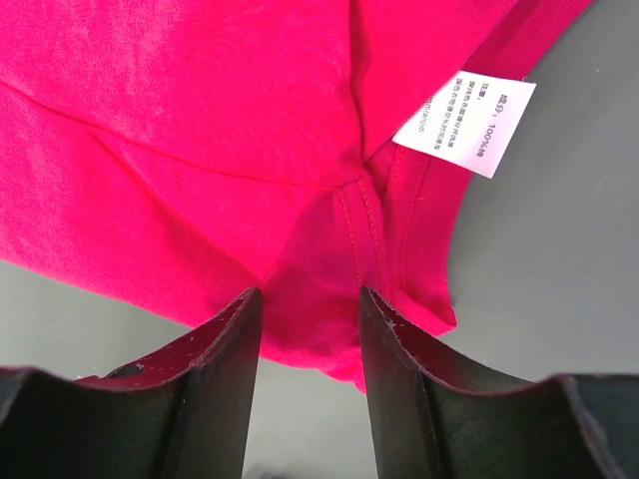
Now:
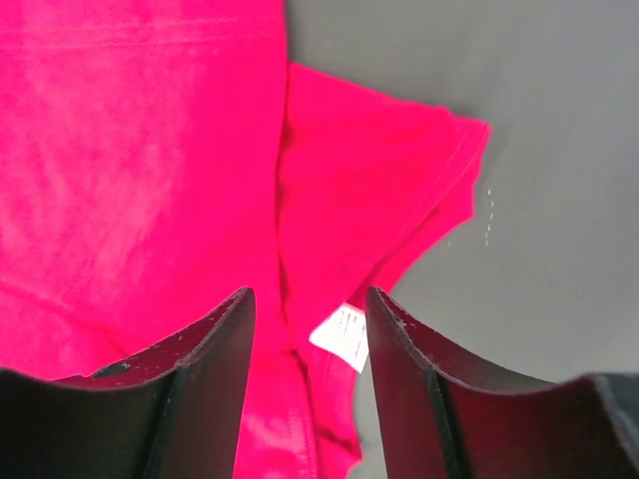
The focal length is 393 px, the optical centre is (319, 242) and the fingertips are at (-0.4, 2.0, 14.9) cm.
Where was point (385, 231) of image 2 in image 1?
out of view
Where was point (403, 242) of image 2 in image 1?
out of view
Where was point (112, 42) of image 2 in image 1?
out of view
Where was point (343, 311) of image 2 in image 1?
[461, 80]
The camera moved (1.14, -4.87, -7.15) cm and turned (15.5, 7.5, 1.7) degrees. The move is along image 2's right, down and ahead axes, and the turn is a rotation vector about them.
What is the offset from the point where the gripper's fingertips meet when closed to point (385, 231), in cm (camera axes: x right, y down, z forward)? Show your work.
Same point in image 1: out of view, so can't triangulate
Estimated depth ~ 18.6 cm
Right of the camera = (x - centre x) * depth / focal length = (385 - 319) * 18.6 / 393 = 3.1 cm
Down from the camera = (y - centre y) * depth / focal length = (231 - 242) * 18.6 / 393 = -0.5 cm
From the fingertips = (right, down, depth) - fingertips = (3.1, -0.5, 18.6) - (-0.4, 2.0, 14.9) = (3.5, -2.5, 3.7) cm
Would the fingertips close on that exact spot? no
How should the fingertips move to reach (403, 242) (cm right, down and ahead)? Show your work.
Same point in image 1: out of view, so can't triangulate
Estimated depth ~ 19.3 cm
Right of the camera = (x - centre x) * depth / focal length = (403 - 319) * 19.3 / 393 = 4.1 cm
Down from the camera = (y - centre y) * depth / focal length = (242 - 242) * 19.3 / 393 = 0.0 cm
From the fingertips = (right, down, depth) - fingertips = (4.1, 0.0, 19.3) - (-0.4, 2.0, 14.9) = (4.5, -2.0, 4.4) cm
Would the fingertips close on that exact spot? no
